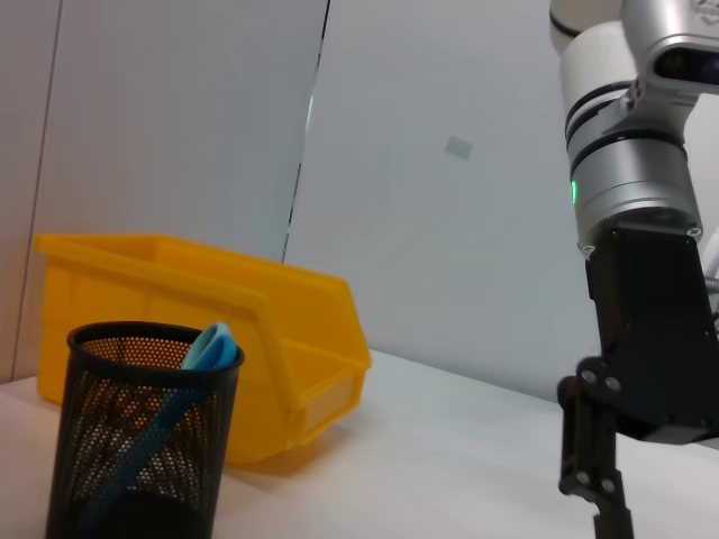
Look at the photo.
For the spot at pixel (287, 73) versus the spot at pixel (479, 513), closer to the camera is the spot at pixel (479, 513).
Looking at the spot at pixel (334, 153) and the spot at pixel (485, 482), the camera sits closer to the spot at pixel (485, 482).
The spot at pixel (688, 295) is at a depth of 30.1 cm.
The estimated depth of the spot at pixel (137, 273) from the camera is 45.1 cm.
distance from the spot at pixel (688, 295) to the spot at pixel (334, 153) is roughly 60.6 cm
